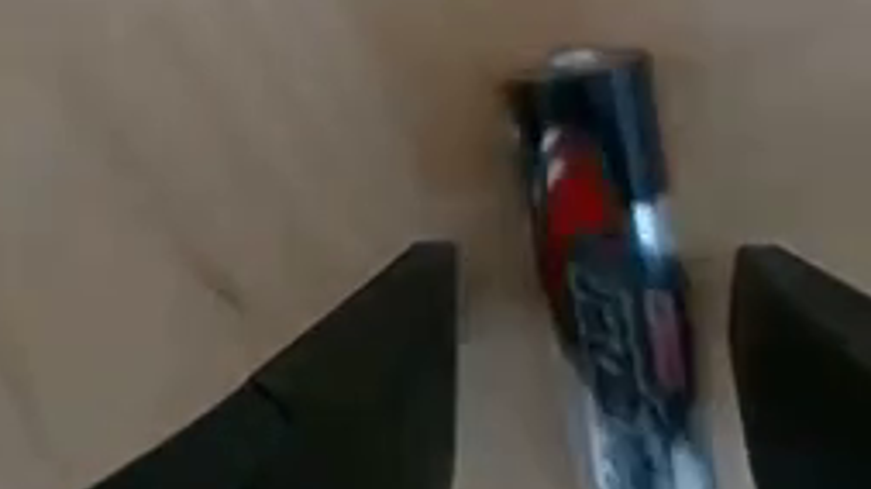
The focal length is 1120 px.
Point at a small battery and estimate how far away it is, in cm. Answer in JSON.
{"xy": [580, 101], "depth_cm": 10.8}
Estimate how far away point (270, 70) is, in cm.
11.1
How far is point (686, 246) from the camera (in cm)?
11.5
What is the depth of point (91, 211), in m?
0.112
